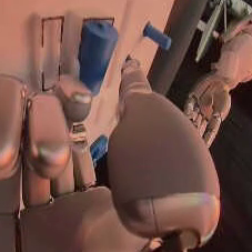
Determine whether the spot at pixel (209, 244) is positioned at a distance of less than 0.36 m from the camera. (Y/N)
N
How far away does the spot at pixel (96, 22) sit from the point where this was shot in meters? Digits only.
0.114
Determine whether the blue cylinder at (96, 54) is positioned at a distance of less than 0.067 m from the camera. (Y/N)
N
Let me know the depth of the spot at pixel (159, 25). Answer in meters. Digits only.
0.262
How far away from the viewer does the spot at pixel (91, 54) sit in meters? Digits only.
0.118
Is the spot at pixel (147, 7) or is the spot at pixel (143, 40) the farther one from the camera?
spot at pixel (143, 40)
From this vantage point, how far off is the spot at pixel (109, 90) in meters? Digits only.
0.236
